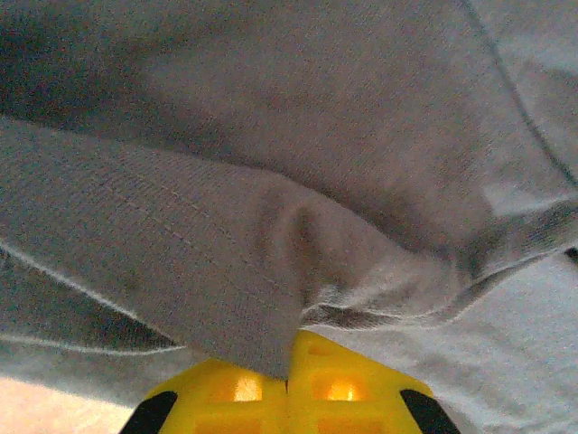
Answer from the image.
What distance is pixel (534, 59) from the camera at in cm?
9.3
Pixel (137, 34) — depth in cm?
7.0
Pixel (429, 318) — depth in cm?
12.4
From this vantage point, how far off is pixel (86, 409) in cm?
11.6
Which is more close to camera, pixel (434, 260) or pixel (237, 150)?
pixel (237, 150)
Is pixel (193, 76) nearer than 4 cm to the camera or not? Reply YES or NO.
NO
